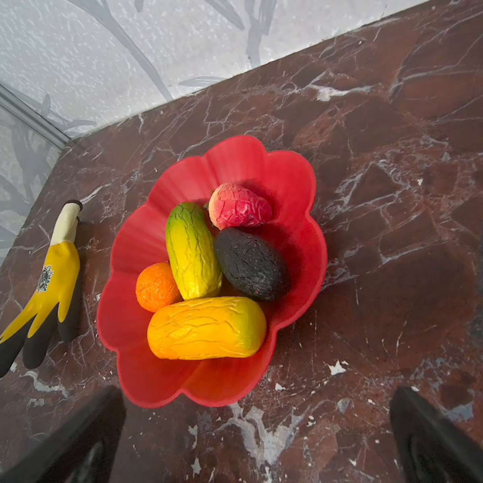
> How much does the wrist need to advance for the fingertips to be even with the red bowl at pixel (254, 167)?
approximately 233 mm
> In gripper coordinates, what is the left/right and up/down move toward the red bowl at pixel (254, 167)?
right by 4 mm / up by 23 mm
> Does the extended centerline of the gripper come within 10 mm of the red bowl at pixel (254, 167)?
no
